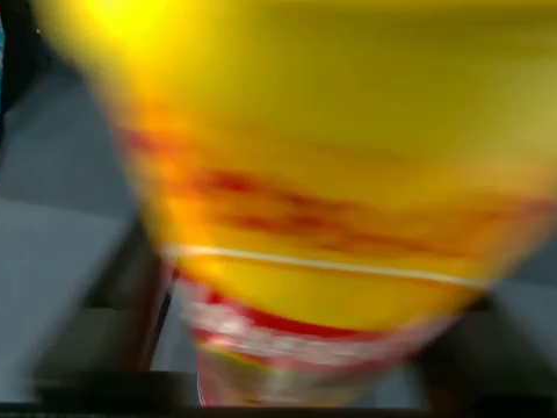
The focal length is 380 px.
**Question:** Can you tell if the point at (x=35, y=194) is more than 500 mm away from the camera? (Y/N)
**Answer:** N

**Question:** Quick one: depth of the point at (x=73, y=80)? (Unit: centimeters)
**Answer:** Close to 34.8 cm.

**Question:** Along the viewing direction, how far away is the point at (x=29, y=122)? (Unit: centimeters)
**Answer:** Around 30.8 cm.

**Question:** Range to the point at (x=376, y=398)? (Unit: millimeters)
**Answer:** The point at (x=376, y=398) sits about 203 mm away.

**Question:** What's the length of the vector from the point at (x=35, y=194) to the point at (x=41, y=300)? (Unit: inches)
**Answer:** approx 3.5 in

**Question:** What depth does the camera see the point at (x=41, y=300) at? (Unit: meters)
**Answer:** Approximately 0.218 m.

